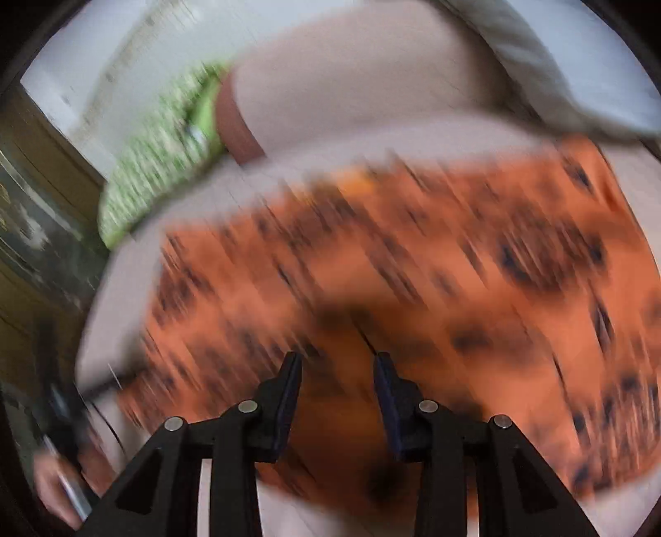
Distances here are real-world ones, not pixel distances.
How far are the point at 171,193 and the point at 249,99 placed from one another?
257 millimetres

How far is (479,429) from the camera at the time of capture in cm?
6.4

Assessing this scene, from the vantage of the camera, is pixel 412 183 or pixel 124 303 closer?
pixel 412 183

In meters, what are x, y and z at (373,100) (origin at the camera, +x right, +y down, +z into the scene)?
(0.055, -0.266, 0.284)

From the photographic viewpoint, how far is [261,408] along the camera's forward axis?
0.253 ft

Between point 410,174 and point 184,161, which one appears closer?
point 410,174

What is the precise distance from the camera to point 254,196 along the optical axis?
334 millimetres

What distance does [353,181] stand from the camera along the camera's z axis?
235mm

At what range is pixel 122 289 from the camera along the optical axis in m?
0.410

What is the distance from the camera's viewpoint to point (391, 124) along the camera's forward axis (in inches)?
12.09

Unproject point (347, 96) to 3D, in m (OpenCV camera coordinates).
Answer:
(0.019, -0.274, 0.287)

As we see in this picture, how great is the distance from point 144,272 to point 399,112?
0.510 meters

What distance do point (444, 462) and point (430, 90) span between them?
15.19 inches

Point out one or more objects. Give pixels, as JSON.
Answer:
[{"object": "cloth", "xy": [413, 289]}]

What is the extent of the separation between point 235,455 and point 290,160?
1.272 feet

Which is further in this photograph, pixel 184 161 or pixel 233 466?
pixel 184 161

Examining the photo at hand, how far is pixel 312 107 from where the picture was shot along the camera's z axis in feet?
1.016

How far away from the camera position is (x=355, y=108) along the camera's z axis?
0.300 m
